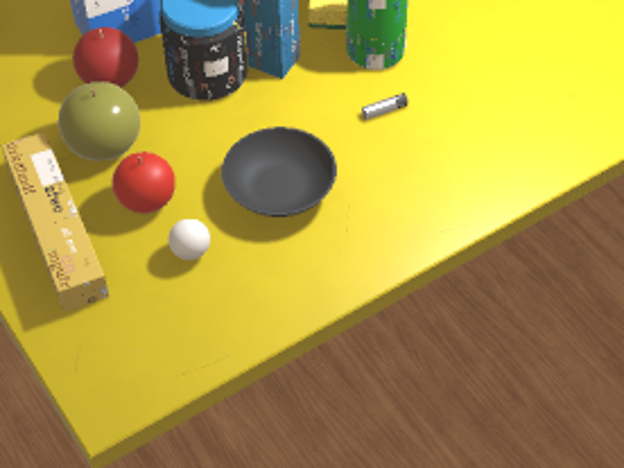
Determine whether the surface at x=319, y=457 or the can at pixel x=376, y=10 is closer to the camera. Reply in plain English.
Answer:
Should be the can at pixel x=376, y=10.
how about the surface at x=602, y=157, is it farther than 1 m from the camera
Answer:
yes
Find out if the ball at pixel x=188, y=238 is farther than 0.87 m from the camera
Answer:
yes
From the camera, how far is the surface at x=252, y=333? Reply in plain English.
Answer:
Its depth is about 1.22 m.
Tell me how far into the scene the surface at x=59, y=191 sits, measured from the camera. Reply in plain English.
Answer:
Around 1.28 m.
